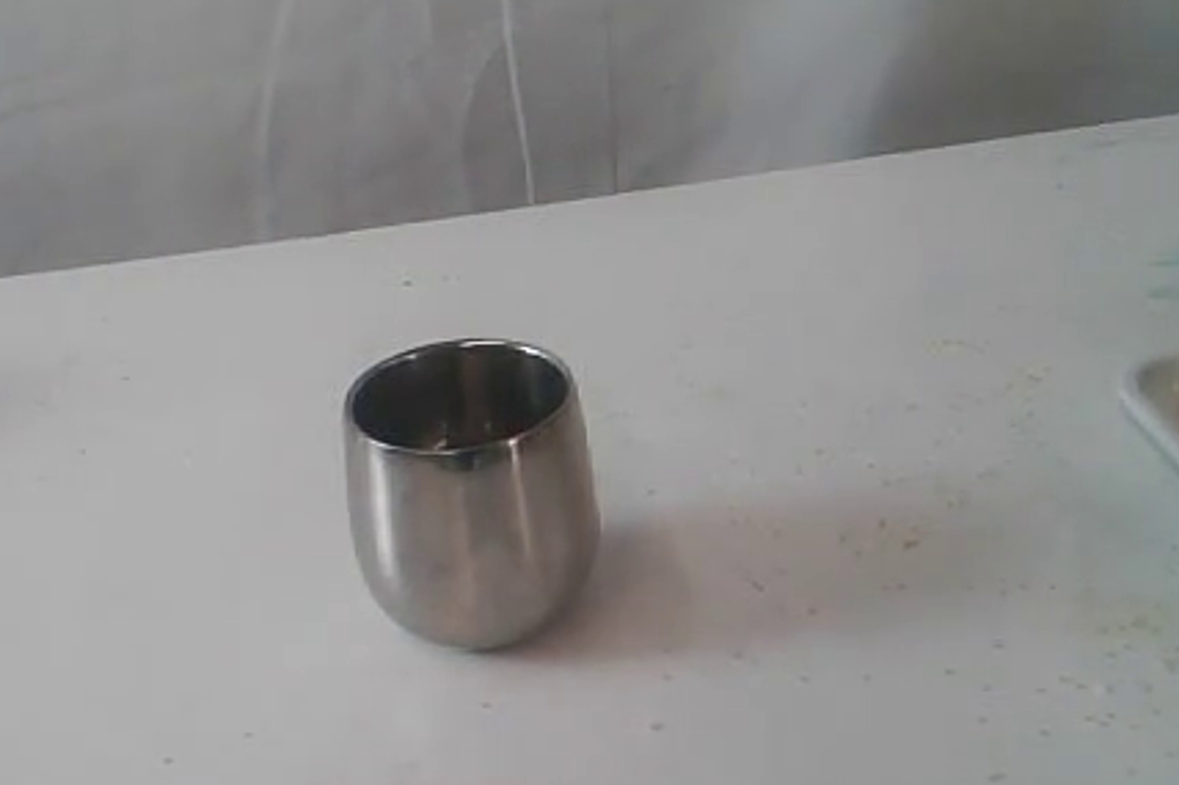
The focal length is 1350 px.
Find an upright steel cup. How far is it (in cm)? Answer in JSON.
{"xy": [472, 491], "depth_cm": 36.1}
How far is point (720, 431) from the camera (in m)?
0.49
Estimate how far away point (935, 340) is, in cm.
53.4
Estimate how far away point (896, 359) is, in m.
0.52
